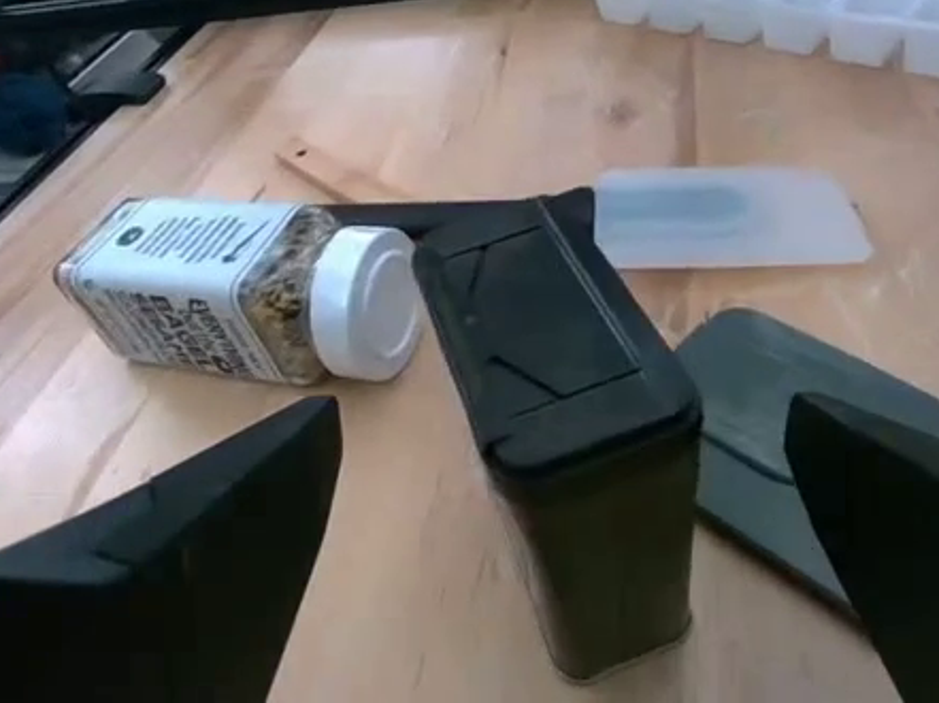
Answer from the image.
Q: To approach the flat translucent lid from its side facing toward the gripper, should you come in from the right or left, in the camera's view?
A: Left
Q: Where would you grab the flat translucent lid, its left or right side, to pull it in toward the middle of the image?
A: Left
